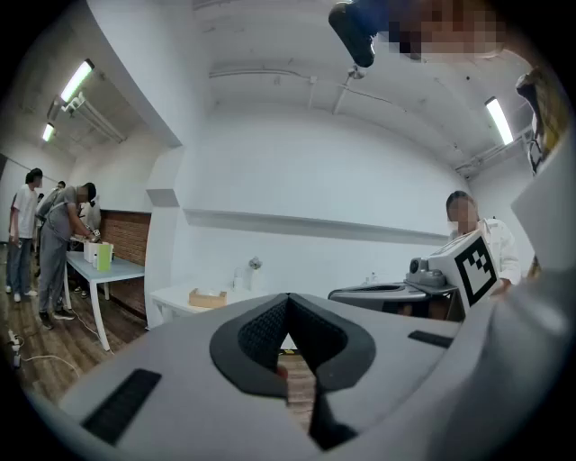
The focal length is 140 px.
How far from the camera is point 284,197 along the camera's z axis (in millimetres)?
1207

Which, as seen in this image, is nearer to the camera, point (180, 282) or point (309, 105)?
point (180, 282)

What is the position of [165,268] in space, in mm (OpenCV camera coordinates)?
(-1172, 384, 1014)

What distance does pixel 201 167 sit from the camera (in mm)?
1218

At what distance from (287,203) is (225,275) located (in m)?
0.928

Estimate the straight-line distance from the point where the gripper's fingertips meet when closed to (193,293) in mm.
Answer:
930

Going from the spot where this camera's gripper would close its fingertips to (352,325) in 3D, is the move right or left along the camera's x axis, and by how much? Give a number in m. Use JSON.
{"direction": "right", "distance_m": 0.026}

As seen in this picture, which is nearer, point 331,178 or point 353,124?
point 331,178

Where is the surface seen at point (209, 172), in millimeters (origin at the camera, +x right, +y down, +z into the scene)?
(-796, -575, 1214)

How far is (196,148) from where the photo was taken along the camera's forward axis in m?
1.221

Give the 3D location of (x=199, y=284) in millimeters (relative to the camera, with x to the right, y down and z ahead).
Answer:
(-842, 538, 1112)

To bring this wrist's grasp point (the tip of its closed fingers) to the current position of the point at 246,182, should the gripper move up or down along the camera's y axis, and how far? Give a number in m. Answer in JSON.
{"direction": "up", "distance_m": 0.492}

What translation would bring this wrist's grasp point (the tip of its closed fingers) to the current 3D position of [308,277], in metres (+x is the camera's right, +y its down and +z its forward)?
(0.196, 0.428, 1.170)

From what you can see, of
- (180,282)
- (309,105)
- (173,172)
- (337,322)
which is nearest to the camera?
(337,322)

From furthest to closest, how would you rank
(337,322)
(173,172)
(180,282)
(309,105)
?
1. (309,105)
2. (180,282)
3. (173,172)
4. (337,322)

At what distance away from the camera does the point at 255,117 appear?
1.358 meters

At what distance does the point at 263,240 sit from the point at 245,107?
1744 millimetres

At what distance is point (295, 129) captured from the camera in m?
1.348

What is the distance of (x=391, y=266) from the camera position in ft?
4.458

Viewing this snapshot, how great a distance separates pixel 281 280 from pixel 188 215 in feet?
3.870

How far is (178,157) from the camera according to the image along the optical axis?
1041 millimetres

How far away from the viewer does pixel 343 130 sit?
1.393m

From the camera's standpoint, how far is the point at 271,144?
1291 mm

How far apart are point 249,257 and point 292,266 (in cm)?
43.0

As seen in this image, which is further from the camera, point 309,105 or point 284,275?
point 309,105

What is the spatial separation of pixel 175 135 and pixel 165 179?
44.2 centimetres

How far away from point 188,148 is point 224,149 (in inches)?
15.04
